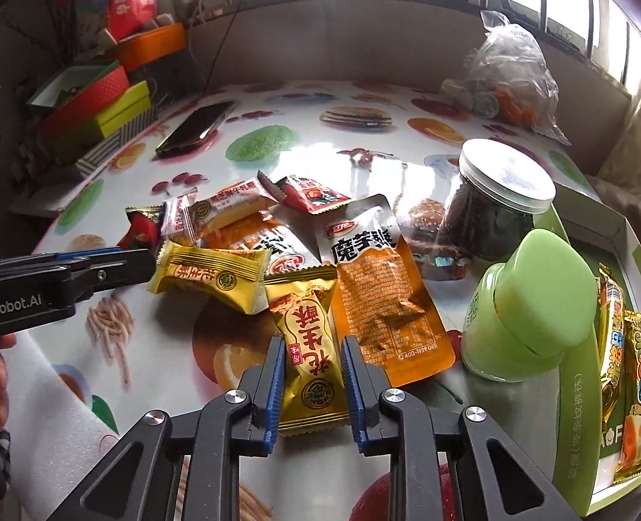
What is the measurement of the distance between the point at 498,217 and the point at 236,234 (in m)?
0.169

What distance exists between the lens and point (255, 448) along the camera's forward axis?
6.1 centimetres

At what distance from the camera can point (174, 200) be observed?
0.627 ft

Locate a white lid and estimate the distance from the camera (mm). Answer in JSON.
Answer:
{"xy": [508, 171], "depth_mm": 129}

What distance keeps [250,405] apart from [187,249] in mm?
109

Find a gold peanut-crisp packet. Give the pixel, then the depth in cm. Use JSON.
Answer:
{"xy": [310, 349], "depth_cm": 11.2}

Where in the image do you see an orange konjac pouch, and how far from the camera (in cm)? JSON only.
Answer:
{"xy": [382, 300], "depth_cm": 13.7}

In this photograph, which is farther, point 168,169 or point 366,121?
point 366,121

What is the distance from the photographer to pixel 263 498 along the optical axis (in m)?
0.085

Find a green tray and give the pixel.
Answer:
(575, 414)

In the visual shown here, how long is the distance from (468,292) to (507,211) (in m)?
0.055

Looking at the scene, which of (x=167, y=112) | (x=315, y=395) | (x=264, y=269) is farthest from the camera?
(x=167, y=112)

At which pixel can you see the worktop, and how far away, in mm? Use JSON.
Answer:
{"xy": [171, 370], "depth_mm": 125}

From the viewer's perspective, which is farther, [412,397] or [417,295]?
[417,295]

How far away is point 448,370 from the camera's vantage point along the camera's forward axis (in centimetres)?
11.9

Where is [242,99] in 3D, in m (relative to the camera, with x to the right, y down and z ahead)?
(-0.139, -0.298, 0.419)

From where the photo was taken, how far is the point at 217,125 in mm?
327

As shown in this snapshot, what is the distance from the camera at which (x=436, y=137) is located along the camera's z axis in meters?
0.280

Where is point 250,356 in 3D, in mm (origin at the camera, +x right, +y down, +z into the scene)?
(-36, 50, 131)

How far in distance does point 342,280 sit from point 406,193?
4.15 inches

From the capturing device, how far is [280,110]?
0.353 meters

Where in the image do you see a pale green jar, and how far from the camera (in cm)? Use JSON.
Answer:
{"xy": [527, 309], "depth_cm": 7.5}

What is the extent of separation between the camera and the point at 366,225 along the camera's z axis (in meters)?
0.169
